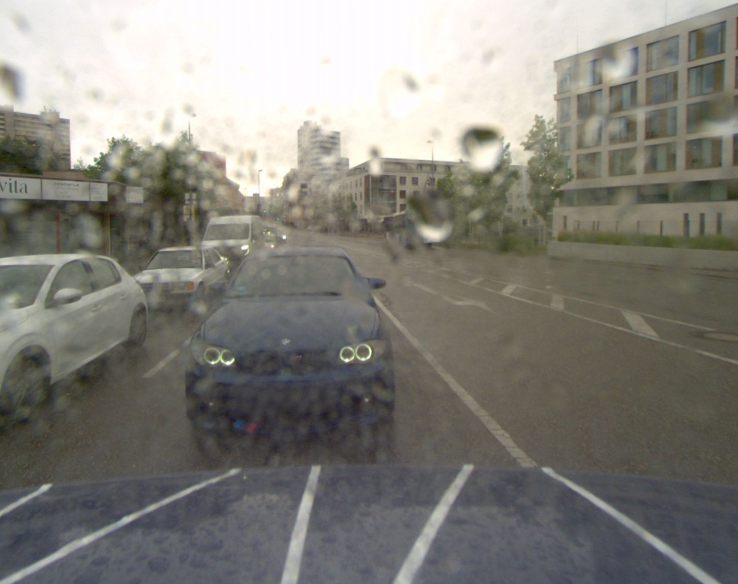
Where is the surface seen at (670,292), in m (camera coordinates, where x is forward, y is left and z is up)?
(12.26, -7.39, 0.06)

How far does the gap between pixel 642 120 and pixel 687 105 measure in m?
3.69

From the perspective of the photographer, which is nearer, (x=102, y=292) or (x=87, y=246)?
(x=102, y=292)

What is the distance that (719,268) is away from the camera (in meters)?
16.0

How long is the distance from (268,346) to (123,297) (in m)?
3.55

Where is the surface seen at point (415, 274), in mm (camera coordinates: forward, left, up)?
(16996, -1607, 671)

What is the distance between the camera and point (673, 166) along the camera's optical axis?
4495cm

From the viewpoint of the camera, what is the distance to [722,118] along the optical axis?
137 ft

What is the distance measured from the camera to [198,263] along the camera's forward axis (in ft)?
37.7

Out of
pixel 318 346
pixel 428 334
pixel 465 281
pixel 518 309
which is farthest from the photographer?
pixel 465 281

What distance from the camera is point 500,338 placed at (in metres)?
7.41

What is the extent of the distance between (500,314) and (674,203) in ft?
148

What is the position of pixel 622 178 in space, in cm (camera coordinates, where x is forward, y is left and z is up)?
(4810, -2536, 1170)

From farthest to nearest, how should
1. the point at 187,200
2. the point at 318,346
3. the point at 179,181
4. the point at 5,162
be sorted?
the point at 5,162 > the point at 179,181 > the point at 187,200 > the point at 318,346

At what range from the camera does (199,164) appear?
47423mm

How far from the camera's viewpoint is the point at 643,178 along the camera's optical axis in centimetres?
4665

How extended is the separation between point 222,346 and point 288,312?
914 millimetres

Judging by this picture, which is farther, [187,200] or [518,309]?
[187,200]

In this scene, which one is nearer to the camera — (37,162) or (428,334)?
(428,334)

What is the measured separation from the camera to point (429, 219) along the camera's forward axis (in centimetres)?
3394

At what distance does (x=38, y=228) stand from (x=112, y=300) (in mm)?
16047

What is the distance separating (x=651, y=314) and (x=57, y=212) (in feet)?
68.9

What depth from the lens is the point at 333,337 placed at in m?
3.78
